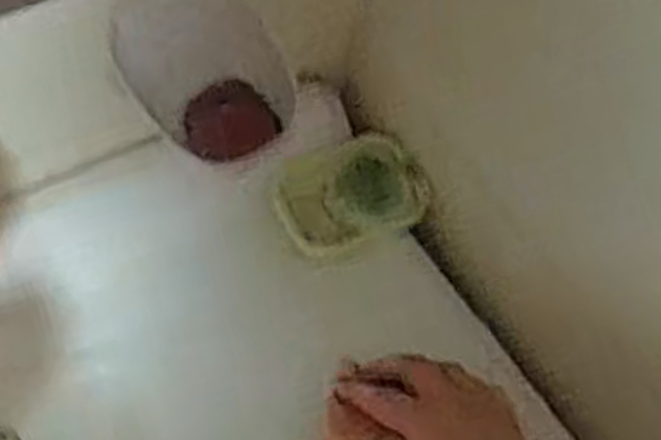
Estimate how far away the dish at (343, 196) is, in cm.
70.2
